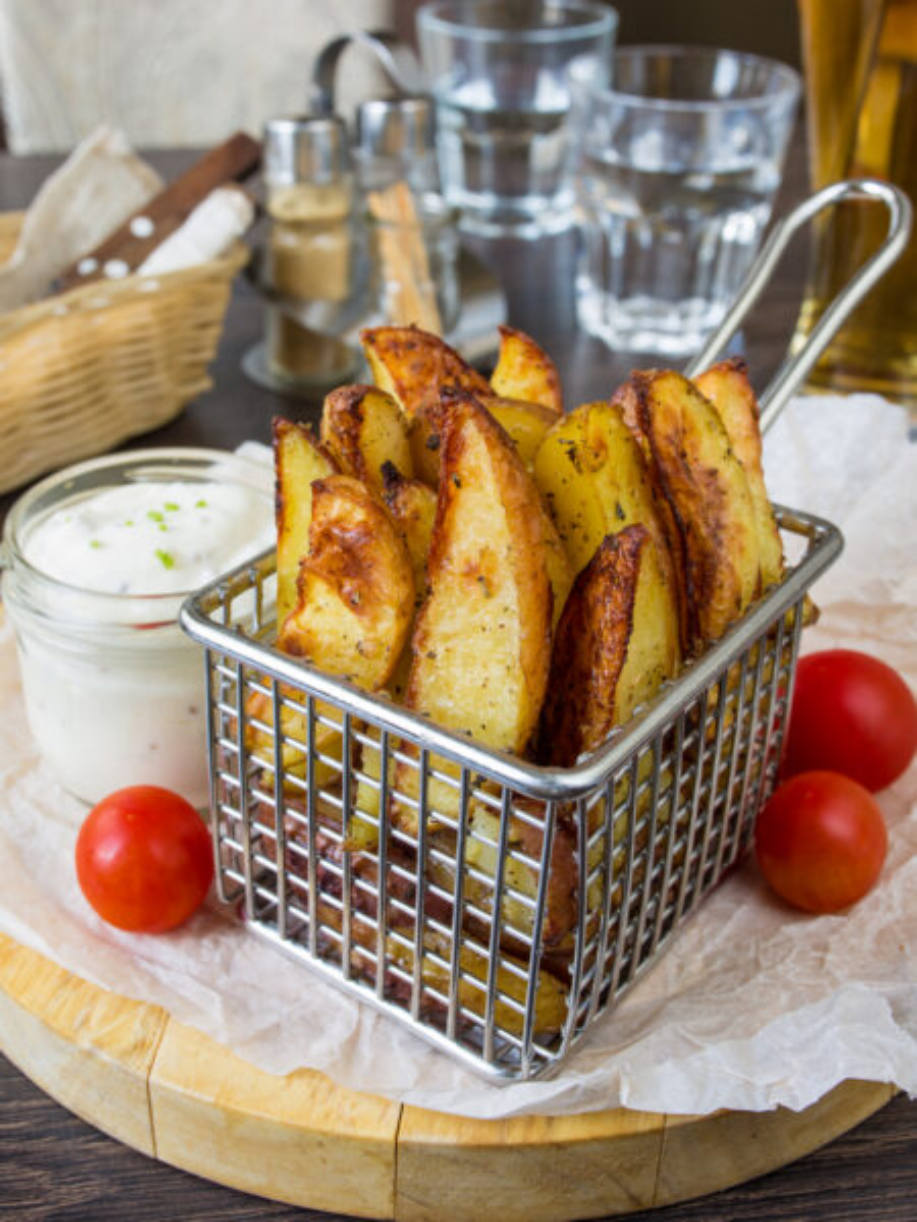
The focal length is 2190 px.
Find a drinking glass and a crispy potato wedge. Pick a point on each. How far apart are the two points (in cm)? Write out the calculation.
Drinking glass: pixel (673, 190), depth ≈ 70.8 cm
Crispy potato wedge: pixel (481, 599), depth ≈ 40.1 cm
Gap in the image plane ≈ 14.9 cm
Depth gap = 70.8 − 40.1 = 30.7 cm
Total distance = √(gap in the image plane² + depth gap²) = √(14.9² + 30.7²) = 34.1 cm
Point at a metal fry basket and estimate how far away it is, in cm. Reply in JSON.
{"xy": [481, 825], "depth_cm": 41.2}
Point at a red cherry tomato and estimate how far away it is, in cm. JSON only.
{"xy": [143, 858], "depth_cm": 44.9}
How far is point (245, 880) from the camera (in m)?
0.45
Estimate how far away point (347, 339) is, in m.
0.67
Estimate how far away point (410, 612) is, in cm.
41.2
